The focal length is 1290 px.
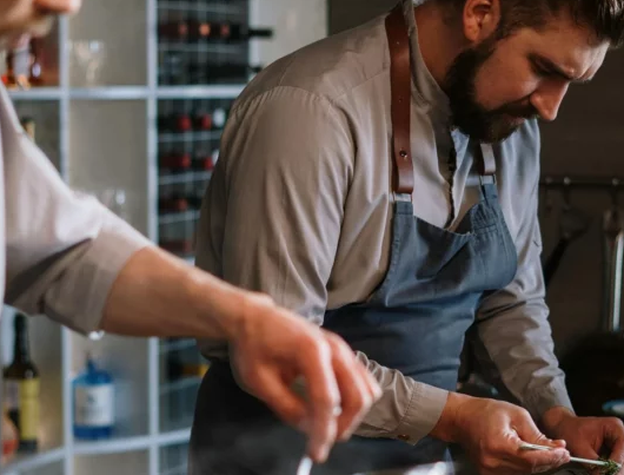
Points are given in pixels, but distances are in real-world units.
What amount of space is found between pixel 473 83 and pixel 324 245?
40 centimetres

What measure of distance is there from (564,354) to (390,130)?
1.84 m

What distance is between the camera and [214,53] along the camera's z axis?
418 centimetres

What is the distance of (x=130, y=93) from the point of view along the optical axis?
3687mm

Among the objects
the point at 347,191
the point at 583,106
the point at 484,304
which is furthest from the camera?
the point at 583,106

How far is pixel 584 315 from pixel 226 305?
282 cm

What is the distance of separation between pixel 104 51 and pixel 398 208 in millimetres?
1907

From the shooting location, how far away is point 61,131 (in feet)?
11.6

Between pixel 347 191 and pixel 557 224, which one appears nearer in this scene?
pixel 347 191

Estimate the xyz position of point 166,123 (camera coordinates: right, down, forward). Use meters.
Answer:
(-0.44, -0.35, 3.88)

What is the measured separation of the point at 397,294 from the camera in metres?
2.13

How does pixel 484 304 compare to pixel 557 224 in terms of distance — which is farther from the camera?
pixel 557 224

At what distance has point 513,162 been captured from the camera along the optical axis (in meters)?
2.42

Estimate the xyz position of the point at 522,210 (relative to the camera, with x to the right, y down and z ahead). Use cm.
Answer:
(40, -5, 244)

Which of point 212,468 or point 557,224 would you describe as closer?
point 212,468

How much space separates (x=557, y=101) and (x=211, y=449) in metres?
0.82

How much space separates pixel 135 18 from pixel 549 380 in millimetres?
1897

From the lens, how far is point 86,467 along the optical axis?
12.9ft

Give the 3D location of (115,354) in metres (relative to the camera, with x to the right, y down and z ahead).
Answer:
(-0.60, 0.36, 3.92)

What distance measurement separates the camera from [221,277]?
2.10 metres

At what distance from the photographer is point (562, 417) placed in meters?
2.23

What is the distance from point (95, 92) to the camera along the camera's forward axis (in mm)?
3590

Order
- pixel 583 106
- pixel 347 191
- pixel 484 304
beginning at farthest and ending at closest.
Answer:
1. pixel 583 106
2. pixel 484 304
3. pixel 347 191
